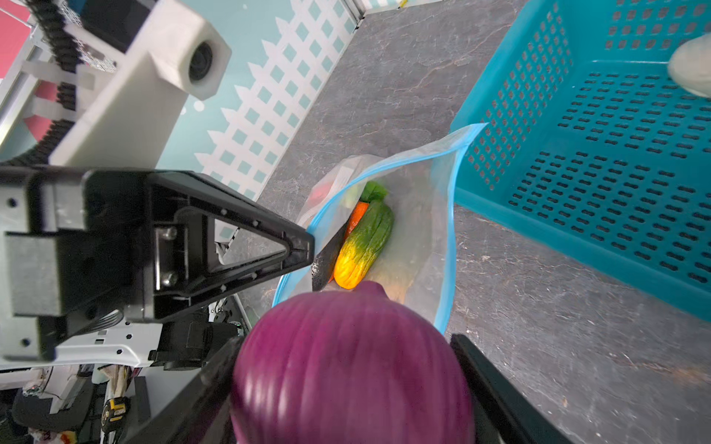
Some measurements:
How far from the spot at pixel (166, 118) is the spot at pixel (144, 16)? (in centimetres) No need to be exact.
4 cm
how far away is the spot at pixel (330, 225) from the camera in this shot
(in centimetres) No need to be exact.
15 cm
What depth does the camera see the spot at pixel (533, 59) at? (in centimetres) No need to be exact.
26 cm
